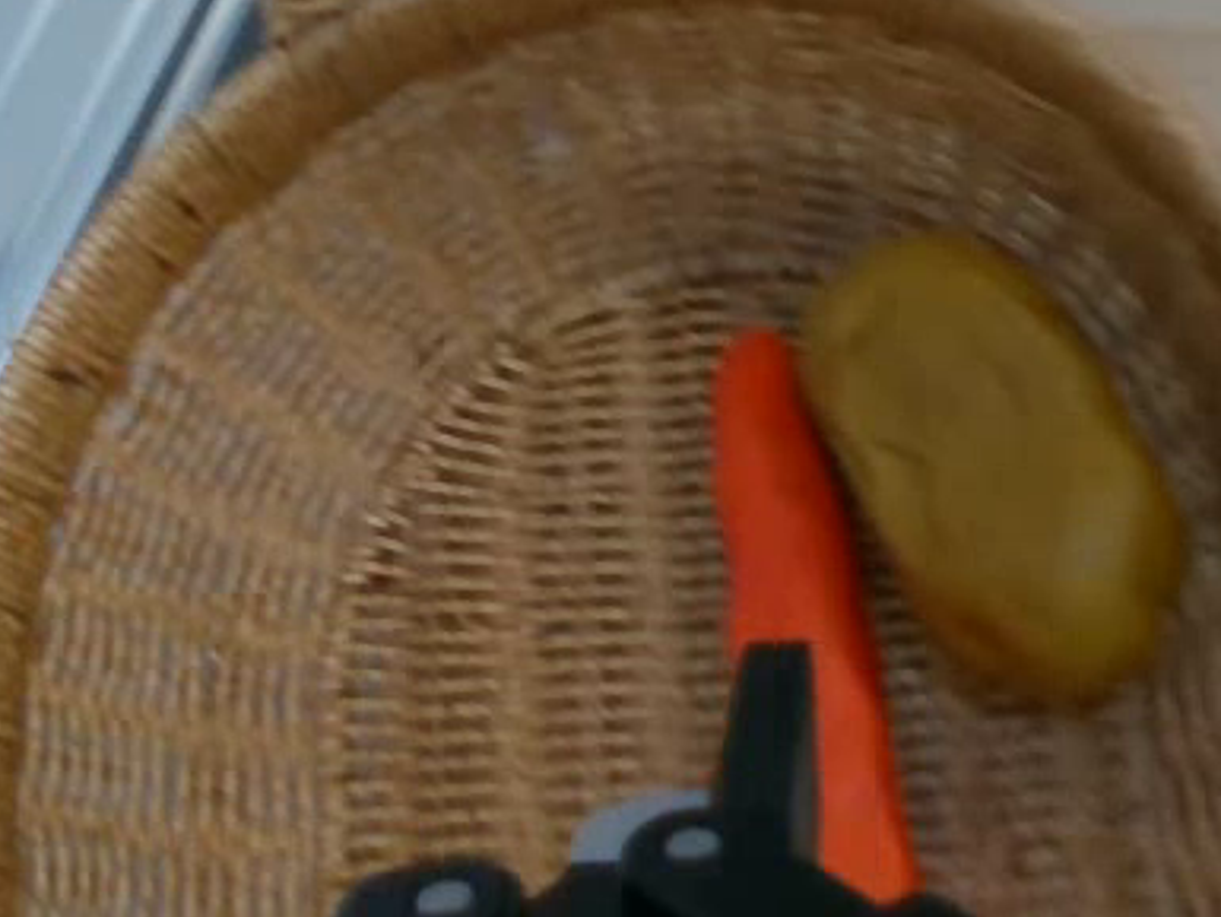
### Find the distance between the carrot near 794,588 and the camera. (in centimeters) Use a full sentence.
The estimated depth of the carrot near 794,588 from the camera is 35.3 centimeters.

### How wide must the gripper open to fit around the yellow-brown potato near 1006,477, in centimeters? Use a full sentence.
The yellow-brown potato near 1006,477 has a width of 4.8 centimeters.

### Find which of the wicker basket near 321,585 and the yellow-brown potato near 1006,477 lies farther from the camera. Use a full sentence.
For the wicker basket near 321,585 versus the yellow-brown potato near 1006,477, the deeper object is the wicker basket.

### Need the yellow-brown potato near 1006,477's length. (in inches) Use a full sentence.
The real-world length of the yellow-brown potato near 1006,477 comes to approximately 3.5 inches.

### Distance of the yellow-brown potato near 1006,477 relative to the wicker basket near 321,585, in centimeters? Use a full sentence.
The direct distance between the wicker basket near 321,585 and the yellow-brown potato near 1006,477 works out to 16.6 centimeters.

